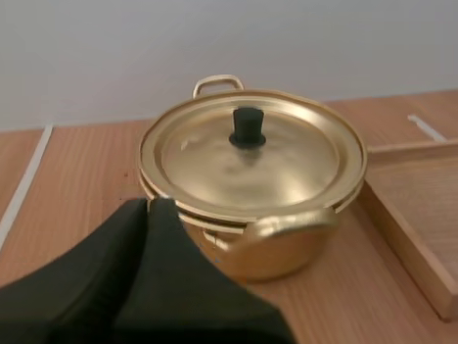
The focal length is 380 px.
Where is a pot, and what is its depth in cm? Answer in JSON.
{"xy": [261, 225], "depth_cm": 19.9}
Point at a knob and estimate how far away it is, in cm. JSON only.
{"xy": [248, 127], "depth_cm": 27.3}
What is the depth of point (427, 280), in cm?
24.7
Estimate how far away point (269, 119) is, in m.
0.322
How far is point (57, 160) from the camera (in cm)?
42.3
